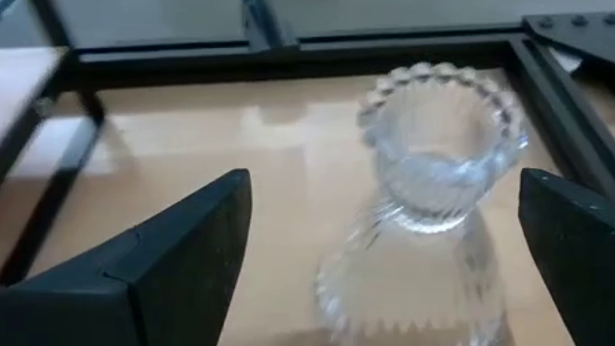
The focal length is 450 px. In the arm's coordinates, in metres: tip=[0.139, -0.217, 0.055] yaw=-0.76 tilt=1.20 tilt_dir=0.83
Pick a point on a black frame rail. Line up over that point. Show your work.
Black frame rail: pixel (328, 58)
Where the gripper would land: (394, 194)
Offset right in the image ≈ -0.026 m
Offset up in the image ≈ 0.141 m
Image right, in the arm's axes = (cos(yaw), sin(yaw)) = (cos(-0.76), sin(-0.76)) = (0.725, -0.689)
Image up, in the arm's axes = (-sin(yaw), cos(yaw)) = (0.689, 0.725)
Move = offset right * image right + offset up * image up = -0.026 * (0.725, -0.689) + 0.141 * (0.689, 0.725) = (0.078, 0.120) m
New position = tip + move = (0.139, -0.217) + (0.078, 0.120) = (0.217, -0.097) m
Length of the move = sqrt(0.078^2 + 0.120^2) = 0.143 m
Lined up before moving (within 0.02 m)? 0.143 >= 0.02, so no
